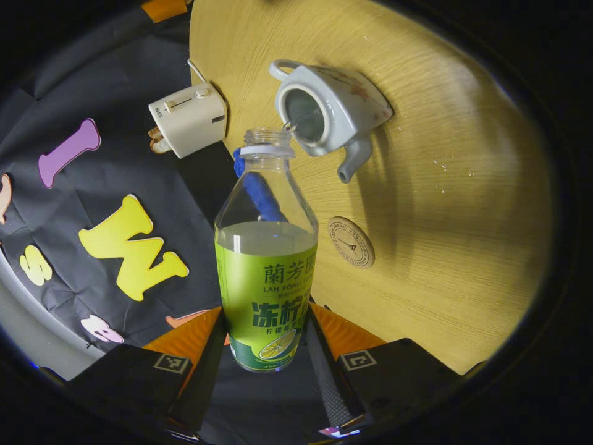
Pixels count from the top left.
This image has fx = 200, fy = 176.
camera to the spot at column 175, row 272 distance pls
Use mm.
Around 518mm.
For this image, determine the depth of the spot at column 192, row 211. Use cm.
Around 50.1cm.
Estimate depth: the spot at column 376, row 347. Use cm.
Around 7.5cm.
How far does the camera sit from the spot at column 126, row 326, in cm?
Around 47.2cm.
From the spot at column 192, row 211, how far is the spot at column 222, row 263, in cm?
Around 47.7cm.
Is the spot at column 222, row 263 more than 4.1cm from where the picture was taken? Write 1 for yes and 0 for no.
1
